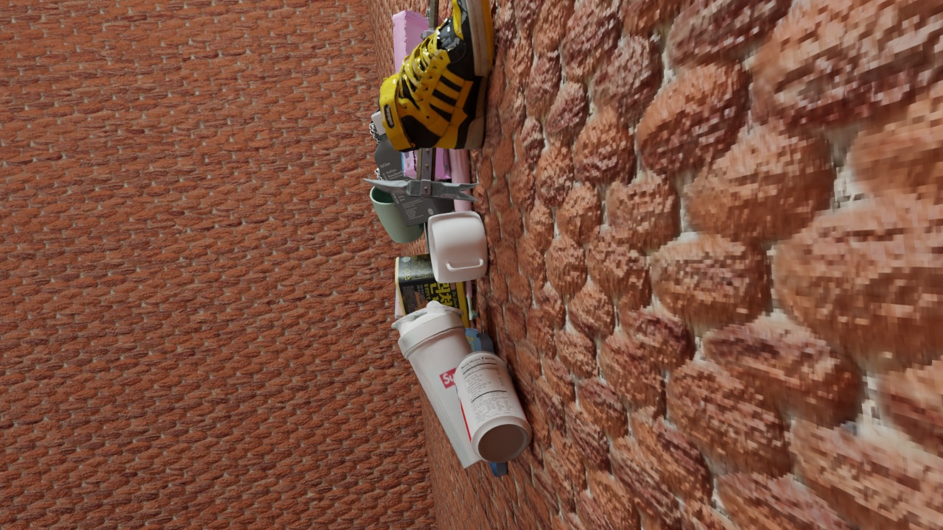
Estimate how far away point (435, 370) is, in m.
0.870
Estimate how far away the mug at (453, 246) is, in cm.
90.2
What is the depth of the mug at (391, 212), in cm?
122.0
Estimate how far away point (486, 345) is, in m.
0.974
